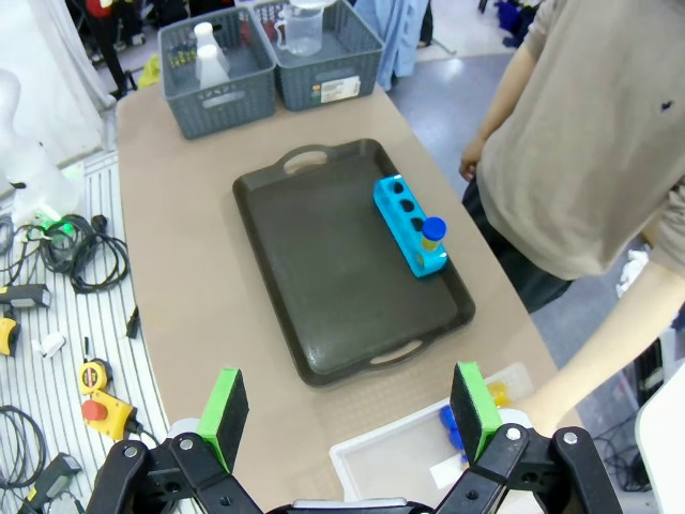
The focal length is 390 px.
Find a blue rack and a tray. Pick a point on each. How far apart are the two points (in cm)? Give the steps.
Blue rack: at (398, 206), depth ≈ 61.1 cm
Tray: at (355, 313), depth ≈ 59.1 cm
Difference in the image plane ≈ 18.1 cm
Depth difference = 61.1 - 59.1 = 2.0 cm
Distance = √(difference in the image plane² + depth difference²) = √(18.1² + 2.0²) = 18.2 cm
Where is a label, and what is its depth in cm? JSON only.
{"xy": [346, 88], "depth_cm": 76.5}
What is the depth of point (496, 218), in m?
0.742
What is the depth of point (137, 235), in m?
0.641
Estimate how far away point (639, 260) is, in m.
1.617
